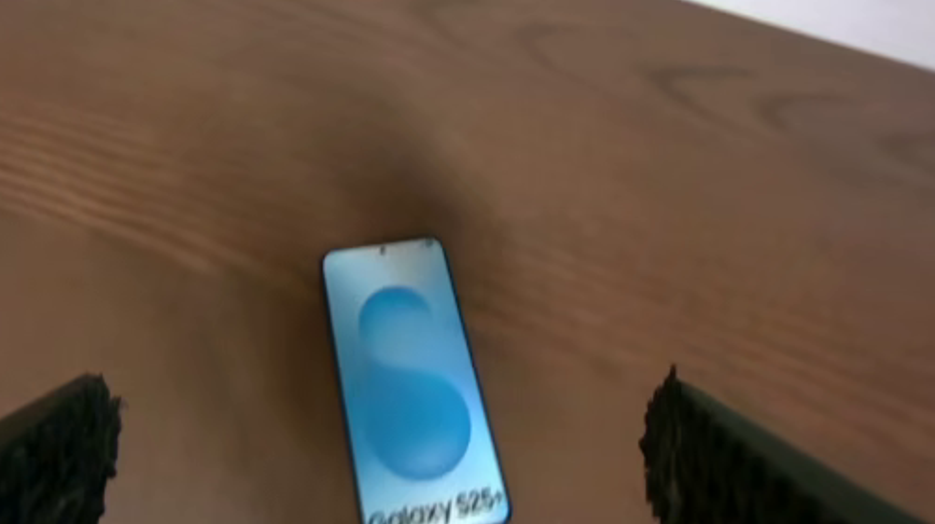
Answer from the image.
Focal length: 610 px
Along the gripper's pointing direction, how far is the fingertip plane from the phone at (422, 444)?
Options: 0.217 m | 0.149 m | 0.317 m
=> 0.149 m
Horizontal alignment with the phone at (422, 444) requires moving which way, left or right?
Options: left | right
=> right
